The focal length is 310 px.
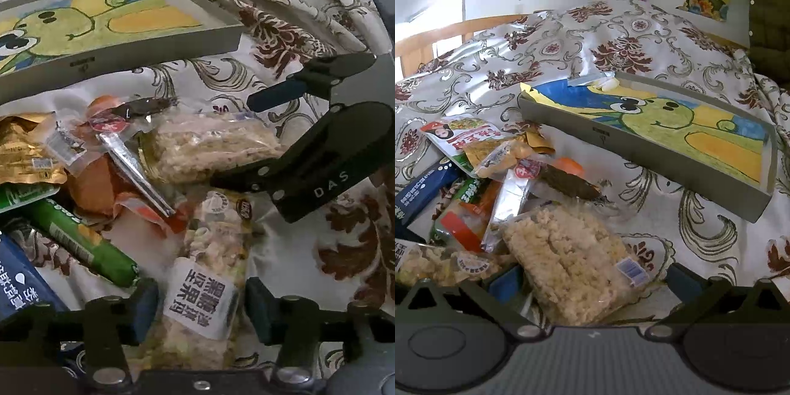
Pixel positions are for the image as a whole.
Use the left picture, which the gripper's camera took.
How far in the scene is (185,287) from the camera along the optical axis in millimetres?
130

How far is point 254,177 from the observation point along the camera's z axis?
7.34 inches

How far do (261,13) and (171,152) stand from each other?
0.947ft

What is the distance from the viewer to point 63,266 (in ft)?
0.515

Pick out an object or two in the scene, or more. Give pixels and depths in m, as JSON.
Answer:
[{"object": "gold pouch", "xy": [13, 155], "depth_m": 0.181}, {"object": "blue packet", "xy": [4, 277], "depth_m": 0.132}, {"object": "white label", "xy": [202, 302], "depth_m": 0.126}, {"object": "green stick", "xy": [81, 238], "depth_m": 0.167}, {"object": "grey tray", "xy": [81, 65], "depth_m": 0.246}]

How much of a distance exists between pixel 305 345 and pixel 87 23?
16.57 inches

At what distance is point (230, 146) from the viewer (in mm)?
220

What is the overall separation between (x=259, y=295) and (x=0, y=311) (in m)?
0.120

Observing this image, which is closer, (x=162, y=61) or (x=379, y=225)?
(x=379, y=225)

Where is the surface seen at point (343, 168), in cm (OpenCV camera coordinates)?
(7.4, -1.5, 14.7)

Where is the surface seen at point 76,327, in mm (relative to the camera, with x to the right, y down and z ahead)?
(-37, 39, 84)

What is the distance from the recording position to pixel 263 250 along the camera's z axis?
16.7 centimetres

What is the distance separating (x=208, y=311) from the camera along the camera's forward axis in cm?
12.4

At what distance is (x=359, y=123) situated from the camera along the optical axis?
15.6 cm

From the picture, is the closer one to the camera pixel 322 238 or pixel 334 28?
pixel 322 238

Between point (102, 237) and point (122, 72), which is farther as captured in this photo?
point (122, 72)

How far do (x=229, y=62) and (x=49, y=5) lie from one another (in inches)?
11.74

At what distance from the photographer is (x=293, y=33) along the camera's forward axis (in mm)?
355
